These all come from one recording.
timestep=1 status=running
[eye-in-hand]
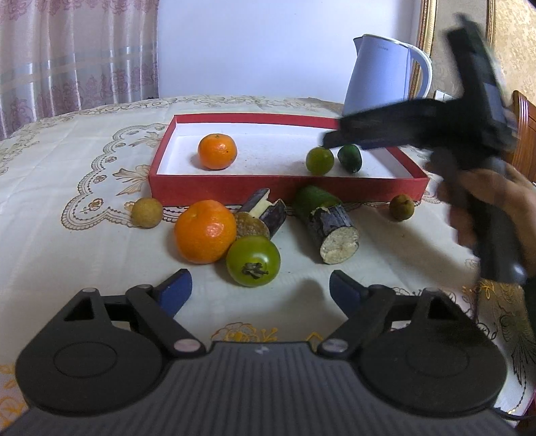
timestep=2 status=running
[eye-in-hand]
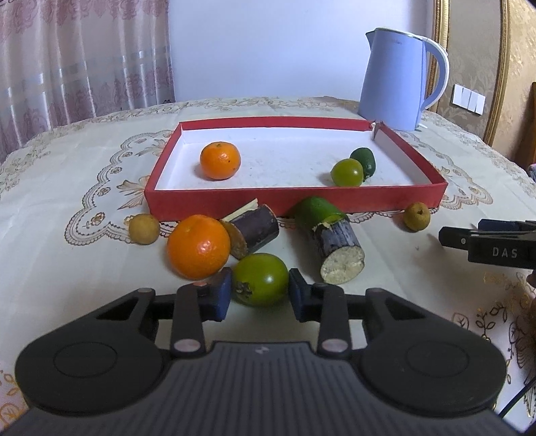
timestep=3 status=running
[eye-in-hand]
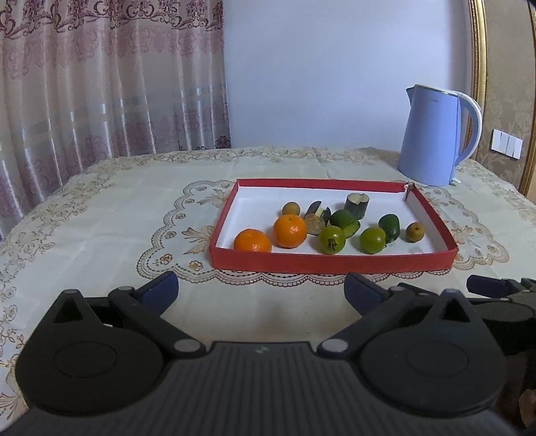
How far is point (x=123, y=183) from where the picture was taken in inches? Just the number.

19.9

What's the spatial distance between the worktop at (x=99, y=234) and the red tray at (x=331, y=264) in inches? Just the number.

13.7

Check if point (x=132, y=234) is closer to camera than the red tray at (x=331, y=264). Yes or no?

No

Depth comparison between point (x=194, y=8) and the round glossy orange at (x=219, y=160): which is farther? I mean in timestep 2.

point (x=194, y=8)

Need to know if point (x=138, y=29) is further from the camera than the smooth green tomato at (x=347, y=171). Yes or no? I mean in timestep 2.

Yes

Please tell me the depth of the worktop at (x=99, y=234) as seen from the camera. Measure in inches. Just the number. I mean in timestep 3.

13.3

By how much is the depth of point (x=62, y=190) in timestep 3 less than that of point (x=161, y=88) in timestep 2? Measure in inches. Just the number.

24.2

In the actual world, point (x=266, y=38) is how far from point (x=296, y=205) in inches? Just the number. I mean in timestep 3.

42.4

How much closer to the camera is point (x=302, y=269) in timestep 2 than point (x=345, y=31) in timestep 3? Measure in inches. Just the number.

26.8

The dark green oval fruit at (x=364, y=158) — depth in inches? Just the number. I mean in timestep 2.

10.9

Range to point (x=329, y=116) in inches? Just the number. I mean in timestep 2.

19.7

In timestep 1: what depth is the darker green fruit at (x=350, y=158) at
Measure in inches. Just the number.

11.8

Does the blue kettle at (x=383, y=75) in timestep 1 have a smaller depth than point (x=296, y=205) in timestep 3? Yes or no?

No

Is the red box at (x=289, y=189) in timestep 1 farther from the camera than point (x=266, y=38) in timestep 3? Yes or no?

No

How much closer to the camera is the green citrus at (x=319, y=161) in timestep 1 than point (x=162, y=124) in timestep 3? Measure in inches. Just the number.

26.8

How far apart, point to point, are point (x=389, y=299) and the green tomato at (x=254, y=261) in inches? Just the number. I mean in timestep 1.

3.3

